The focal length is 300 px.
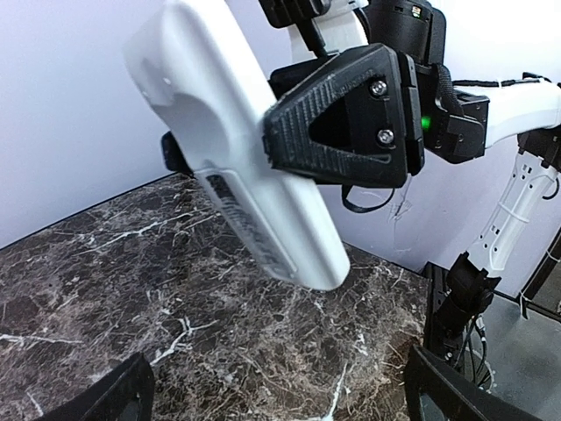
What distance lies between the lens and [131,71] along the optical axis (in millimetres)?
87

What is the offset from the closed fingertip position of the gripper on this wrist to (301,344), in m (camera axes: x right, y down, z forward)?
(0.038, 0.136, 0.311)

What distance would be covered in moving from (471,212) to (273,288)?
483mm

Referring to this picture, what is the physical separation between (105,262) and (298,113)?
486 millimetres

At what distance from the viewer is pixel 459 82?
9.73 inches

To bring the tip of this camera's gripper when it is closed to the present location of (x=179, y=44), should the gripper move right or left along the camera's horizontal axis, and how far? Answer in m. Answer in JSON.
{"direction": "left", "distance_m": 0.029}

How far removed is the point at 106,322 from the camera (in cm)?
35.5

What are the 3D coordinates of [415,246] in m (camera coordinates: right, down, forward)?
(0.348, 0.086, 0.681)

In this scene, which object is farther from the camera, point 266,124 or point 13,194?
point 13,194

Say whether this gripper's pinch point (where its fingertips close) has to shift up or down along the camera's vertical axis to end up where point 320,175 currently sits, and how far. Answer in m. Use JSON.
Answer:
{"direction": "up", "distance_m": 0.066}

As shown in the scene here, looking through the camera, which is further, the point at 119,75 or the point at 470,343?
the point at 119,75

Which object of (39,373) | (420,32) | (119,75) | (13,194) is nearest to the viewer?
(420,32)

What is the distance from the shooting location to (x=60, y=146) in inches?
19.12

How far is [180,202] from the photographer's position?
0.680m

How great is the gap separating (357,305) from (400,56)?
0.455 metres

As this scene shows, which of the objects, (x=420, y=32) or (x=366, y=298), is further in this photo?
(x=366, y=298)

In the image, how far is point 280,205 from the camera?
10.4cm

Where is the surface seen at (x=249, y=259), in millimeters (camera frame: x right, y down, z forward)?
(-44, 88, 554)

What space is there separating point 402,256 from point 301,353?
0.434 m

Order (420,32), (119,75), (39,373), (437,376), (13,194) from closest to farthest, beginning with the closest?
1. (437,376)
2. (420,32)
3. (39,373)
4. (13,194)
5. (119,75)

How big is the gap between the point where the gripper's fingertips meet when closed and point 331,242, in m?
0.053

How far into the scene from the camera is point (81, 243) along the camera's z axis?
478 mm

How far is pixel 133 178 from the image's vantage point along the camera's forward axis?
0.715m

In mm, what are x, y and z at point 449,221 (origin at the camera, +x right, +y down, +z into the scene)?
(413, 23, 624)

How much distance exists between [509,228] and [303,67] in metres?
0.395

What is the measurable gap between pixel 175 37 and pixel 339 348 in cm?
43.7

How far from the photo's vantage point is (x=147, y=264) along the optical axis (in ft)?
1.567
